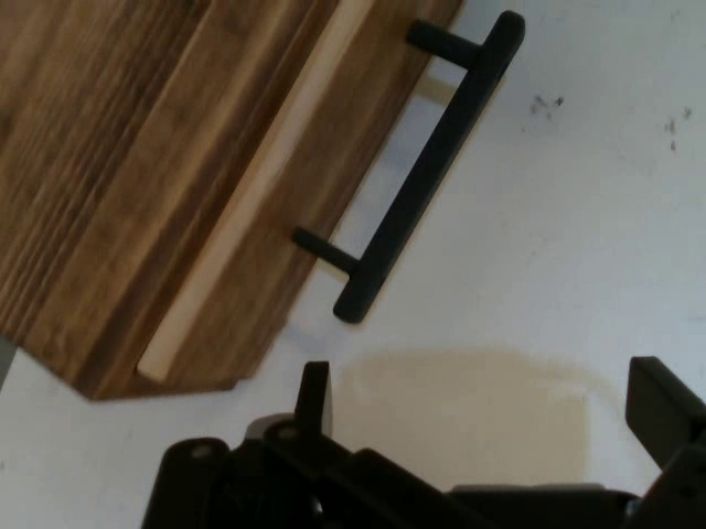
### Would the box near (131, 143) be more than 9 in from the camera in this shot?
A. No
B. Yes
B

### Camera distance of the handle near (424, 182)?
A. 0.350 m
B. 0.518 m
A

